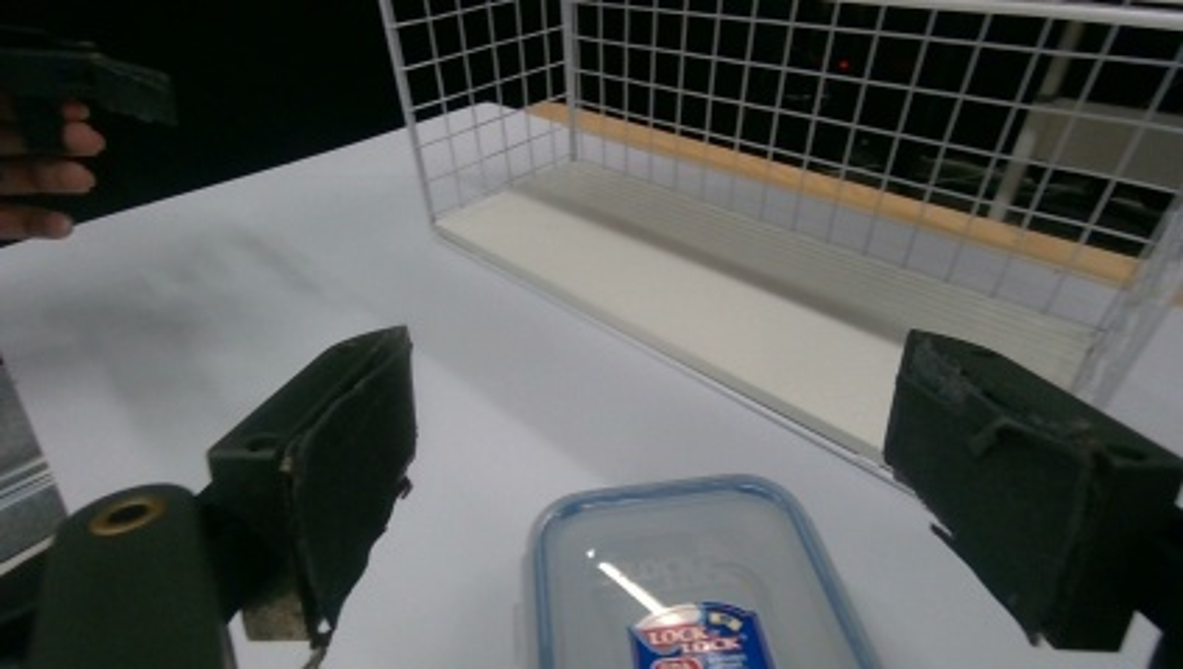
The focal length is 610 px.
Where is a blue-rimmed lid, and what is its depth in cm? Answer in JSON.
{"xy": [684, 578], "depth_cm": 18.3}
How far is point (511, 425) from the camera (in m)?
0.30
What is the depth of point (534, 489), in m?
0.27
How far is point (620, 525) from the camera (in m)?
0.20
